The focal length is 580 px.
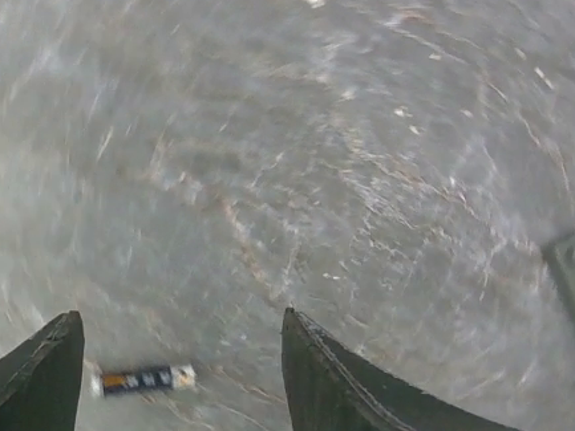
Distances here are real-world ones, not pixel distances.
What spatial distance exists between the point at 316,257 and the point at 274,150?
0.051 metres

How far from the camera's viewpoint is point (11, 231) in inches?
8.46

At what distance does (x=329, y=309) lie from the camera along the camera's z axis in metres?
0.258

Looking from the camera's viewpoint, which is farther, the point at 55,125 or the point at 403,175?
the point at 403,175

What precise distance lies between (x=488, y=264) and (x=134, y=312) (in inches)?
6.53

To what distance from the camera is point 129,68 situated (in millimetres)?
238

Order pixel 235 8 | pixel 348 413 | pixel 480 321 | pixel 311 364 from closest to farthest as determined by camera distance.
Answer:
pixel 348 413, pixel 311 364, pixel 235 8, pixel 480 321

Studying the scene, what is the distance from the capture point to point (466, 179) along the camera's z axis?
0.943ft

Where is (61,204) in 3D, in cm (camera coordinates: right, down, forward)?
(-9.2, -0.5, 22.3)

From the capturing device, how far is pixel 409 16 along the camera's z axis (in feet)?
0.938

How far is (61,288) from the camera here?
21.9cm

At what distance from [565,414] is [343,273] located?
0.131 m

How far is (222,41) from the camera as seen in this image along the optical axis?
25.4 cm

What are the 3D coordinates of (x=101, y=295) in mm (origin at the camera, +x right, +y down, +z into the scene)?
(-76, 32, 225)

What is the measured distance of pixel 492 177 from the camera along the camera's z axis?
0.292 metres

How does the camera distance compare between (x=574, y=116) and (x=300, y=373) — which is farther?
(x=574, y=116)

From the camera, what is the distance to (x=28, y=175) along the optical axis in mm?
220

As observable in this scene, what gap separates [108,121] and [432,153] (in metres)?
0.148

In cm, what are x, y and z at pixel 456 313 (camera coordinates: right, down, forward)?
(7.6, 4.6, 27.8)

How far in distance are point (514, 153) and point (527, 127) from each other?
0.57 inches

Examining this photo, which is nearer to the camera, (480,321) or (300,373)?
(300,373)

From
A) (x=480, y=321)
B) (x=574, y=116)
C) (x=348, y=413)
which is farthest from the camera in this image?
(x=574, y=116)

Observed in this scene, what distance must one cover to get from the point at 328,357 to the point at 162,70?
17.2 cm
